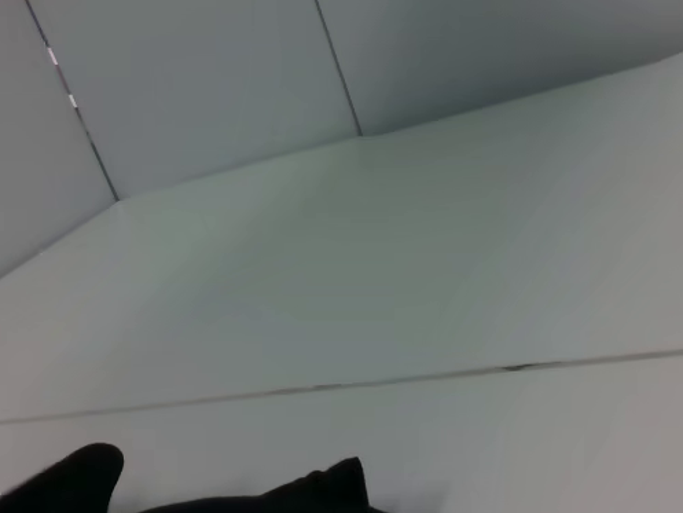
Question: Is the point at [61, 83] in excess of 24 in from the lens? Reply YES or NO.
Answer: YES.

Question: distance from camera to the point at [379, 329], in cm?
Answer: 50.9 cm.

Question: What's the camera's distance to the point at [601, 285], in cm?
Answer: 46.4 cm.

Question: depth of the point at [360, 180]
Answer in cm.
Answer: 85.0 cm.

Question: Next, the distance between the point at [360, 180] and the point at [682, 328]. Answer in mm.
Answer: 485 mm.

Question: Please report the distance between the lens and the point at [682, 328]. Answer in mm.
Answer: 399 mm.

